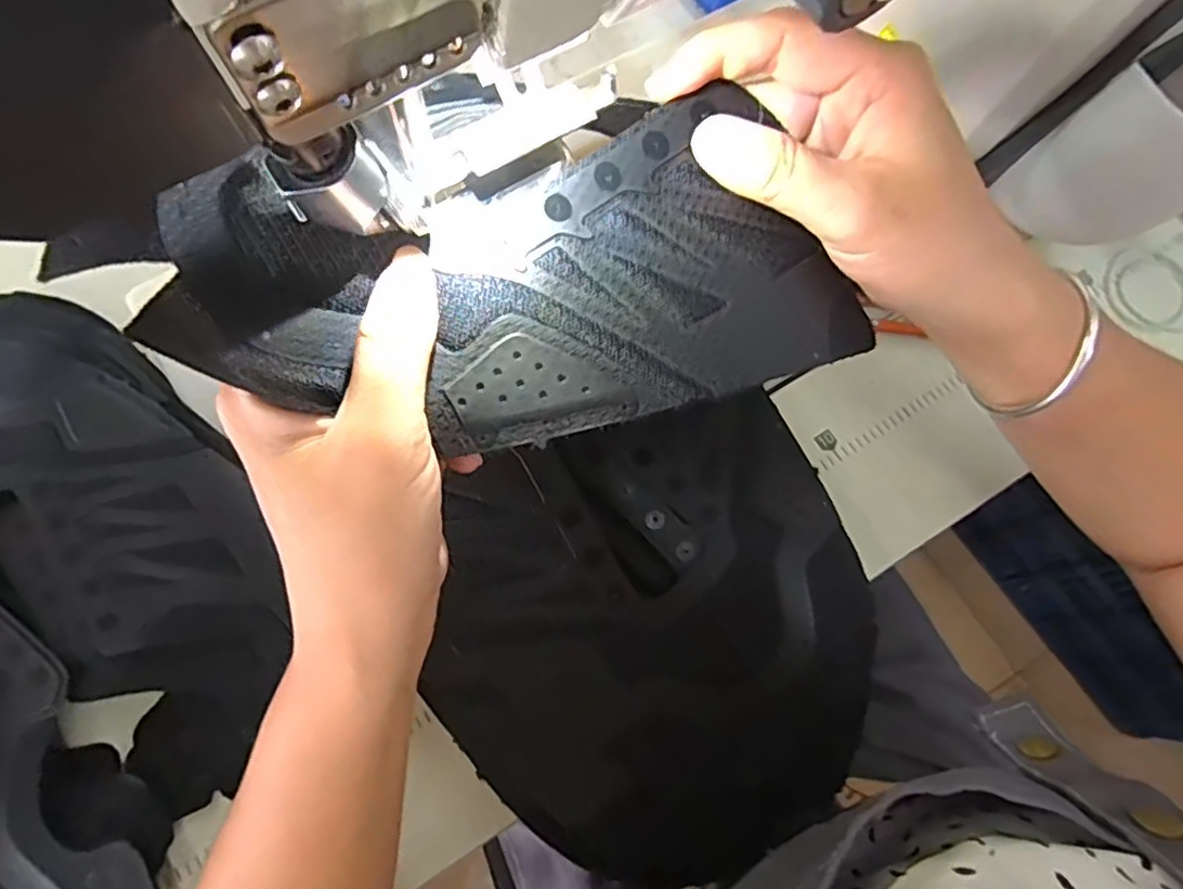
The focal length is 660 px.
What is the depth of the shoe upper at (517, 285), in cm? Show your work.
Edge pixels: (132, 335), (811, 234)
Physical size ≈ 20.6 cm
Size in the image = sqrt((811 - 132)^2 + (335 - 234)^2) = 686 px
Distance from the camera = focal length * physical size / size in the image = 660 * 20.6 / 686 = 19.8 cm
